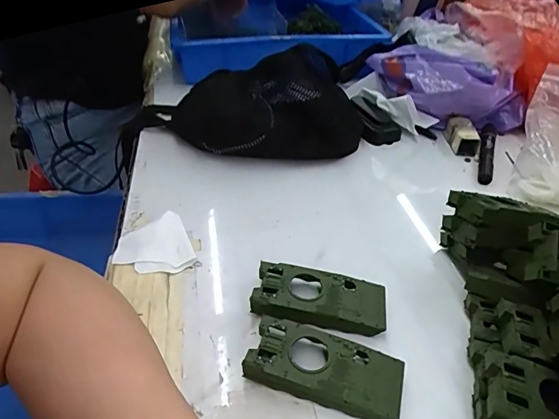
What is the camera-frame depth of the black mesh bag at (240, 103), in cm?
54.5
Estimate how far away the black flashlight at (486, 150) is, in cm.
54.5
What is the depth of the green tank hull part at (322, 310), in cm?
33.8
